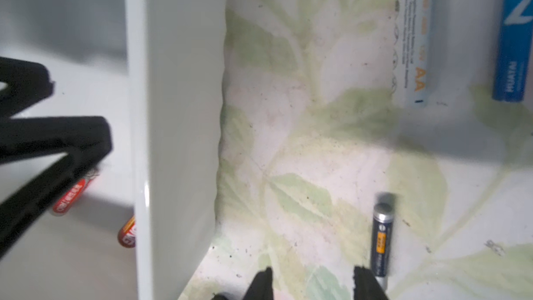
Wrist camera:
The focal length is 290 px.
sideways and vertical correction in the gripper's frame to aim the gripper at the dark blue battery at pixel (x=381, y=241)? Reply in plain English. The gripper should go 35 millimetres to the right and 23 millimetres down.
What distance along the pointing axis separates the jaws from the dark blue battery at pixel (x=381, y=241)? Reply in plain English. 35 millimetres.
